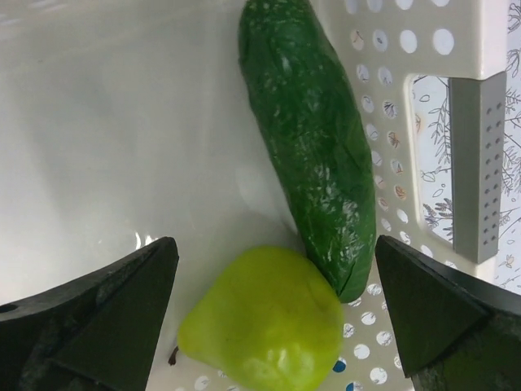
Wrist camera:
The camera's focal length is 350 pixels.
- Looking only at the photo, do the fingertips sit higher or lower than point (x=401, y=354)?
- Higher.
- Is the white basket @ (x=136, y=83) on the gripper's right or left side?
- Left.
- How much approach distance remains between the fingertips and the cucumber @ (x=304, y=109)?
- 3 cm.
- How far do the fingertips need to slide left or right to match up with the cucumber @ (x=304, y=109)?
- Right 1 cm.
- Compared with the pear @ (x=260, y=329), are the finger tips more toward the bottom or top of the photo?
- Top.
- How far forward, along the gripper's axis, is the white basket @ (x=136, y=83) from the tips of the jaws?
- 5 cm.
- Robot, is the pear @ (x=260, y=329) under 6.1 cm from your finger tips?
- Yep.
